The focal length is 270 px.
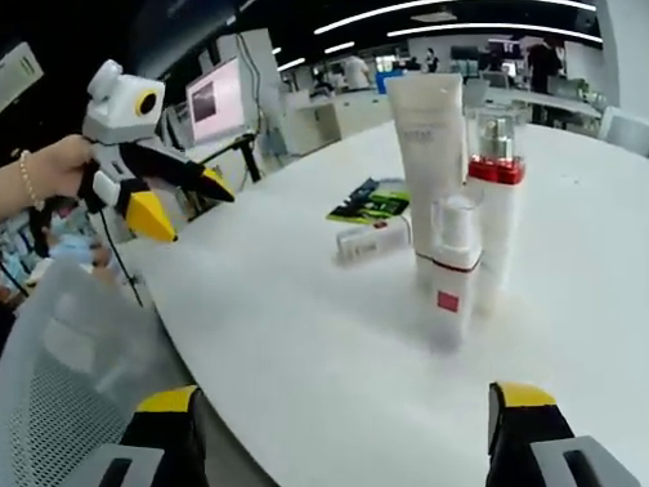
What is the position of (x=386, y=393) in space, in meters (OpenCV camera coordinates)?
(0.044, 0.108, 0.172)

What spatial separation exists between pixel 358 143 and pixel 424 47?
521.3 centimetres

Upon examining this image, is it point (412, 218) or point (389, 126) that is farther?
point (389, 126)

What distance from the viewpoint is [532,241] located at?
255 millimetres

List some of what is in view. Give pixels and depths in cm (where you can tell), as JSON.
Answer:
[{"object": "small white spray bottle", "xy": [448, 280], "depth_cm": 15.3}, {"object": "mesh chair", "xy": [53, 384]}, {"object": "green leaflet", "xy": [374, 200], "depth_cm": 42.7}, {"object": "tall cream tube", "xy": [428, 128], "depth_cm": 17.4}, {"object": "red collar", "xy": [496, 170], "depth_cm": 14.1}, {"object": "round white table", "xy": [634, 321]}]

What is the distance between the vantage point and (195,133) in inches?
34.57

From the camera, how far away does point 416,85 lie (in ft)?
0.535

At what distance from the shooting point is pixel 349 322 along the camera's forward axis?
241mm

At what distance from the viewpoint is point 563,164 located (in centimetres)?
40.9

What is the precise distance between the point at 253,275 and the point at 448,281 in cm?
26.0

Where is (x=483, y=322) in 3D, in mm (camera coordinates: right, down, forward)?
(134, 65, 195)

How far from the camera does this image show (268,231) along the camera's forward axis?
17.51 inches

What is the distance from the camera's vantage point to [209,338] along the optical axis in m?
0.271

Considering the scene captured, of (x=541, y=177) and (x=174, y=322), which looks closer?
(x=174, y=322)

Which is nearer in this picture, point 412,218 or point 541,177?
point 412,218

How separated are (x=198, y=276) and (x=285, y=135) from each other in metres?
3.727

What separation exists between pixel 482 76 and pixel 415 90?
4381 millimetres

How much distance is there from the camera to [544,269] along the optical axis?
216 mm
